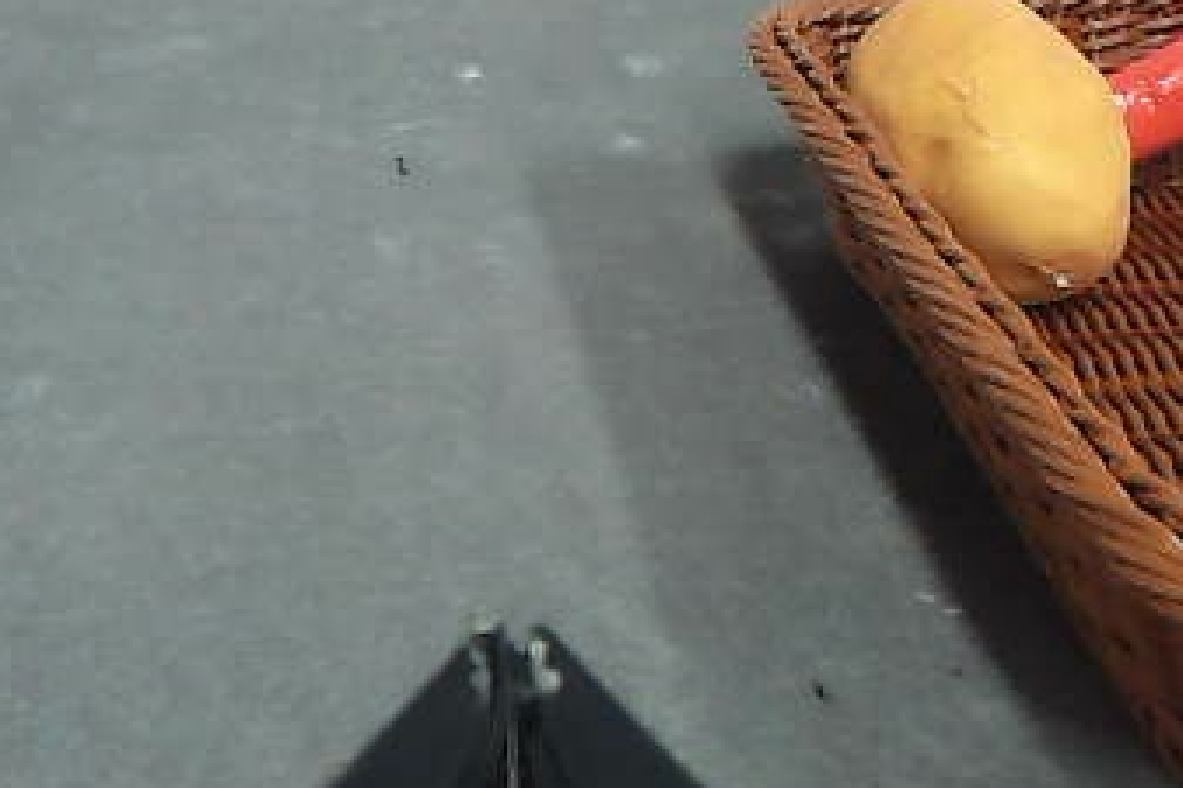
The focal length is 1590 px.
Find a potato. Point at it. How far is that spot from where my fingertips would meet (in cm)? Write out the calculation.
Where the fingertips would meet: pixel (512, 681), depth ~ 13.3 cm
Potato: pixel (981, 96), depth ~ 38.2 cm
Ahead = object depth - fingertip depth = 38.2 - 13.3 = 24.9 cm
Right of the fingertips ~ 11.2 cm
Down from the fingertips ~ -9.0 cm
Distance = sqrt(ahead**2 + right**2 + down**2) = sqrt(24.9**2 + 11.2**2 + (-9.0)**2) = 28.7 cm
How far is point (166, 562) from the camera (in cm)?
33.6
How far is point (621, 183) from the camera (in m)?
0.498
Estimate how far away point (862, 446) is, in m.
0.377
